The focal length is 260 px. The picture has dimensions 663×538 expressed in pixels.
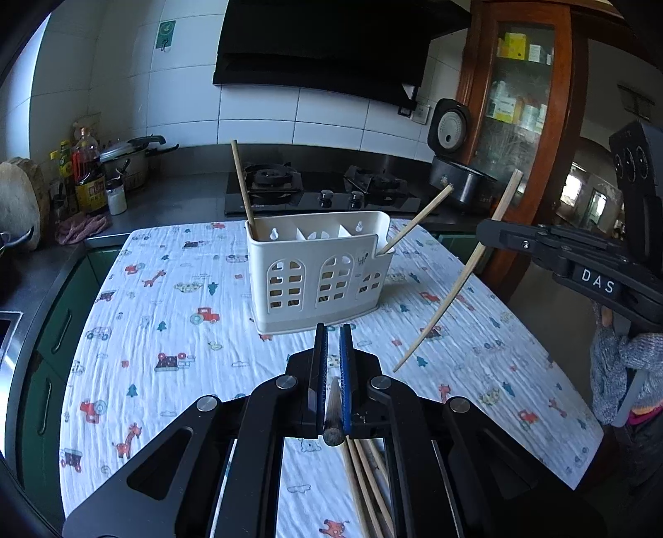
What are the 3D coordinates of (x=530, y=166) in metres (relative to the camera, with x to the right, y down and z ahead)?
(0.896, -0.463, 0.847)

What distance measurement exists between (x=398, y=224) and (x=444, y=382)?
0.498 metres

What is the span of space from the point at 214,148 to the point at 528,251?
3.585ft

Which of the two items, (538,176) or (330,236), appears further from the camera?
(538,176)

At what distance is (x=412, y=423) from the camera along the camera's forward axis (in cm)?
5.9

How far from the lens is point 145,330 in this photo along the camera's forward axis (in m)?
0.283

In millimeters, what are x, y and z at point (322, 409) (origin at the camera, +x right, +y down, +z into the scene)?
(-4, 45, 72)

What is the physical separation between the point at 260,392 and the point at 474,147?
1440mm

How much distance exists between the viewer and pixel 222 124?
85.8cm

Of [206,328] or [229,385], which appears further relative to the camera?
[206,328]

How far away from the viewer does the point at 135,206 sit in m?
0.614

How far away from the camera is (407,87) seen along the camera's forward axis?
3.115 feet

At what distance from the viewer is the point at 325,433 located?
0.069 meters

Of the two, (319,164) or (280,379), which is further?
(319,164)

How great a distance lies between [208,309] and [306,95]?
968 mm

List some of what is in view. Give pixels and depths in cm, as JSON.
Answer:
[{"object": "caddy", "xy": [318, 269], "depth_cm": 29.4}]

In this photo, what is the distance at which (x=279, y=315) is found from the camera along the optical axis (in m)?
0.317

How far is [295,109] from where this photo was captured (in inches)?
36.42
